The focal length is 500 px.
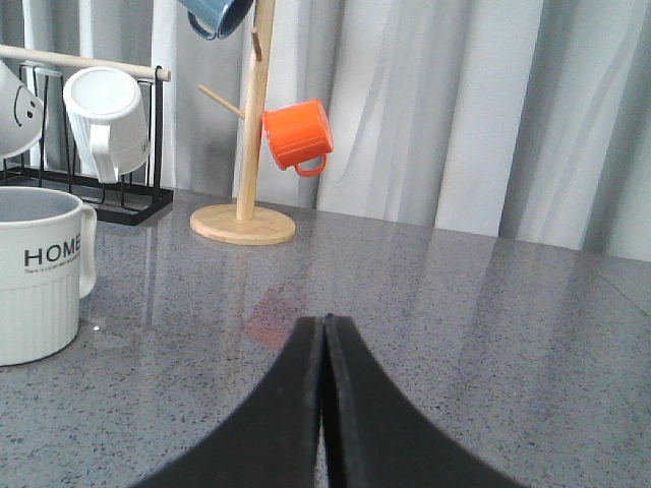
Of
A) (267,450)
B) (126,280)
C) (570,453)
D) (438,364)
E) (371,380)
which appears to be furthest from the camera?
(126,280)

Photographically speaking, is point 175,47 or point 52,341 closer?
point 52,341

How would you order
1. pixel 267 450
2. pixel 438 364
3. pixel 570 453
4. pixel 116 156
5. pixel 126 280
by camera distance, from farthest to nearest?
pixel 116 156
pixel 126 280
pixel 438 364
pixel 570 453
pixel 267 450

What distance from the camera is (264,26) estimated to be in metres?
0.556

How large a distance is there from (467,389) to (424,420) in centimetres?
32.2

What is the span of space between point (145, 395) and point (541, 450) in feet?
0.813

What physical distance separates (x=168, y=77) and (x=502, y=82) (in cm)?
44.0

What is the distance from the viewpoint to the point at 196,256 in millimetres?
534

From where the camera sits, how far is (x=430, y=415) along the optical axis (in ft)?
1.095

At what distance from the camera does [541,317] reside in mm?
509

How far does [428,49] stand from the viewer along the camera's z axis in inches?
27.41

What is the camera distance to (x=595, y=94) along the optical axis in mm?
681

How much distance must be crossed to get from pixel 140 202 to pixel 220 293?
0.285m

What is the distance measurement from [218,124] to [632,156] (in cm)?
62.1

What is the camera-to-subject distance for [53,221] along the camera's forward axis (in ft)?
1.006

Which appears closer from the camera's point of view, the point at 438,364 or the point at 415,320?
the point at 438,364

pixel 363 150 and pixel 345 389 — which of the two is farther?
pixel 363 150

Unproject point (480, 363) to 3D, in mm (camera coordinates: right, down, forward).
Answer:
(128, 106, 407)

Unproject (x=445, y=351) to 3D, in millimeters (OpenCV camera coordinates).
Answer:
(102, 99, 417)

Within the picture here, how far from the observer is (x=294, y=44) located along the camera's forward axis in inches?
27.51

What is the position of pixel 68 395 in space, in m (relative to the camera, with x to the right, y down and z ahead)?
(-0.151, 0.098, 0.301)

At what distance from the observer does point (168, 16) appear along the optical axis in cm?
69.3

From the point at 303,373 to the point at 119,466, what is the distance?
0.219m
